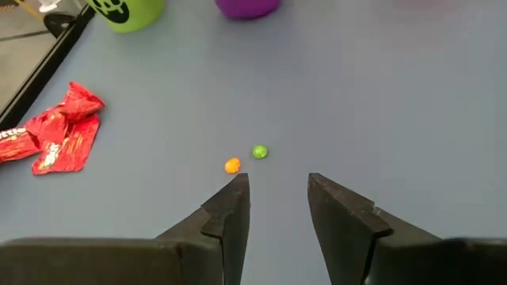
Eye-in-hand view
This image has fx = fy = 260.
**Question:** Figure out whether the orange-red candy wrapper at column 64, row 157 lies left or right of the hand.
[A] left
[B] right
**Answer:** [A] left

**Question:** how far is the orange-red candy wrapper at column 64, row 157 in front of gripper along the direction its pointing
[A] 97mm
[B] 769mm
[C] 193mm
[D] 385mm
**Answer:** [C] 193mm

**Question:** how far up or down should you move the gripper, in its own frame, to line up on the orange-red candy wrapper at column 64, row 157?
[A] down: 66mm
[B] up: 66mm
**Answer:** [A] down: 66mm

